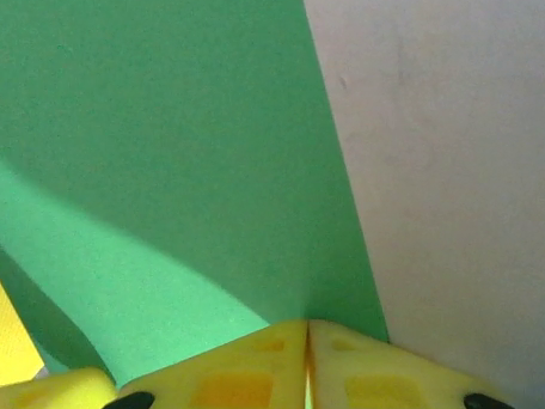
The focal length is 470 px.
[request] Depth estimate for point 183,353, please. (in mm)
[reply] 122 mm.
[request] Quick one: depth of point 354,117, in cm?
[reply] 6.1 cm.
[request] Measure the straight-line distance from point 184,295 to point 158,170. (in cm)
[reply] 3.3 cm.
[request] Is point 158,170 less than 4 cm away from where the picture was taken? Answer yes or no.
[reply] No.
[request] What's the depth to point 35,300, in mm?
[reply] 140 mm.
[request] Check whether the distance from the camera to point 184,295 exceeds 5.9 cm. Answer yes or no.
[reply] Yes.
